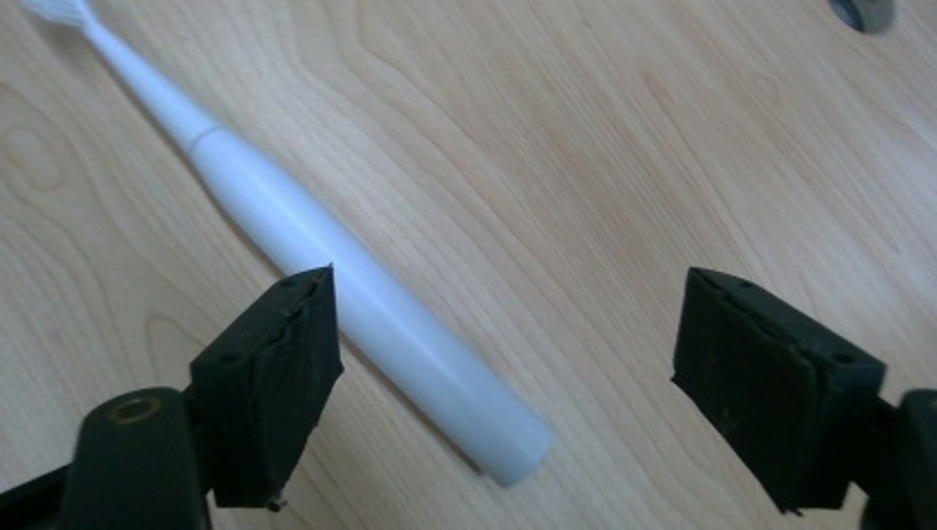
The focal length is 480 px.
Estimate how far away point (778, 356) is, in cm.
6.9
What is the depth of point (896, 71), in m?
0.261
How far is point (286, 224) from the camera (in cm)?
15.7
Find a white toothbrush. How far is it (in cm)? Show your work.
Position in the image: (480, 414)
Opposite edges: (262, 251), (314, 200)
Size in the image = √((314 − 262)² + (251 − 200)²) = 73 px
Real size ≈ 2.4 cm
Depth = focal length × real size ÷ size in the image = 480 × 2.4 ÷ 73 = 15.8 cm
